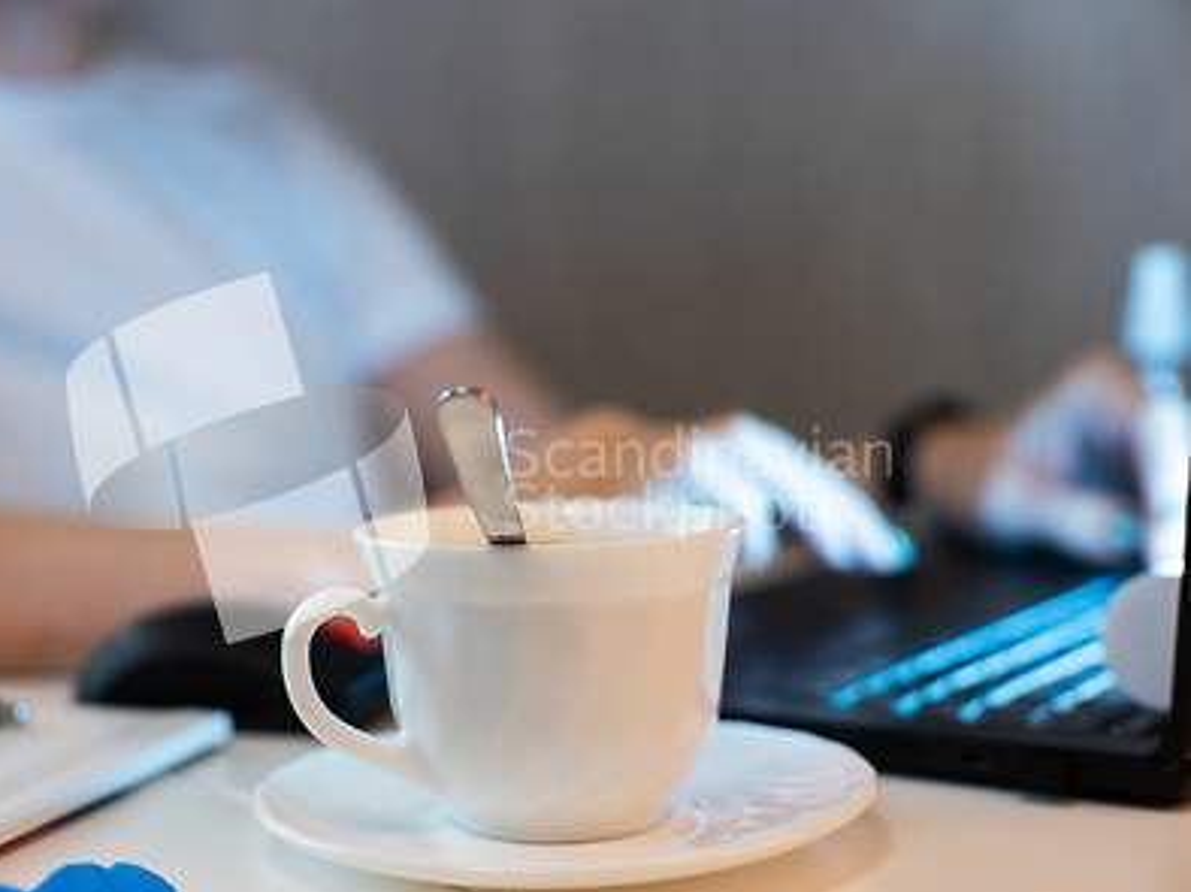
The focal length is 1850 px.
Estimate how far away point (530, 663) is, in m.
0.475
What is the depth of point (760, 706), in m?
0.597
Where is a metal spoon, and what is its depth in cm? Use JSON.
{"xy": [482, 461], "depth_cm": 46.2}
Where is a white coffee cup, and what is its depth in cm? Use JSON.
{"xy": [539, 660], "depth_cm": 47.5}
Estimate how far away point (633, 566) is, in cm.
47.2
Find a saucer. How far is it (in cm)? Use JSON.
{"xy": [693, 826], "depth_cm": 48.9}
